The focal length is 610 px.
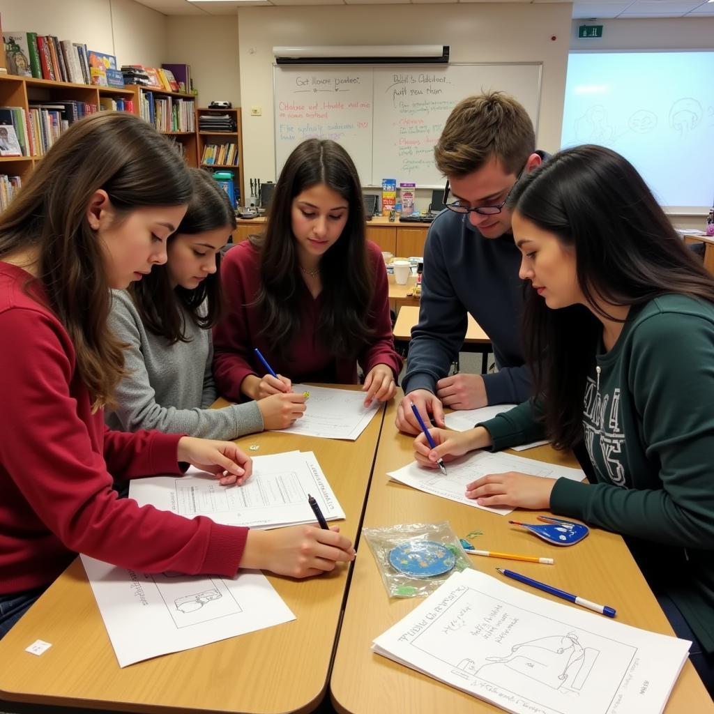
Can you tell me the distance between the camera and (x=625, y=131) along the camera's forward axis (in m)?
6.10

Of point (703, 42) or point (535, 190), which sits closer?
point (535, 190)

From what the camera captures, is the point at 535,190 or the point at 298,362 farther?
the point at 298,362

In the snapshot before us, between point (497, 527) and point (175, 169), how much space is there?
0.82 m

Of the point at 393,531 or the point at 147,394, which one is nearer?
the point at 393,531

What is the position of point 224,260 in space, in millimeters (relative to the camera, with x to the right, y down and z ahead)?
(-400, -291, 1841)

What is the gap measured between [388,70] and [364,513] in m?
5.38

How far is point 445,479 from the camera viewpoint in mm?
1222

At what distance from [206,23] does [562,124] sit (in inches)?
142

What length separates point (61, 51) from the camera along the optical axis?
4.13 metres

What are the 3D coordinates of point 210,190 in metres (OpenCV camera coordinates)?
(-0.37, -0.42, 1.54)

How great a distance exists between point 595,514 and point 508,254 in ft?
2.95

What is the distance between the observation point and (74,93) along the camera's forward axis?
14.9 feet

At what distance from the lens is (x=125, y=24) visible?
17.6 ft

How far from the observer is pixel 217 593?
0.88 metres

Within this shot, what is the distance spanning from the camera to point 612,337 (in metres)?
1.18

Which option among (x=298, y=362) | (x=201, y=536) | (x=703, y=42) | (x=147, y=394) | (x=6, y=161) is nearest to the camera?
(x=201, y=536)

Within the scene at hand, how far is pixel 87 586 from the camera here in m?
0.90

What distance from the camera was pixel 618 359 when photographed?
1100 millimetres

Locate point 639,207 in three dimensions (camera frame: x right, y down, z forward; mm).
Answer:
(484, -256, 1048)

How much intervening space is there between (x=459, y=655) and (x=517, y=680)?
2.9 inches

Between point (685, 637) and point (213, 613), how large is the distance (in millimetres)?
716

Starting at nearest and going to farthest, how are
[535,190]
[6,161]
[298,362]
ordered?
[535,190], [298,362], [6,161]
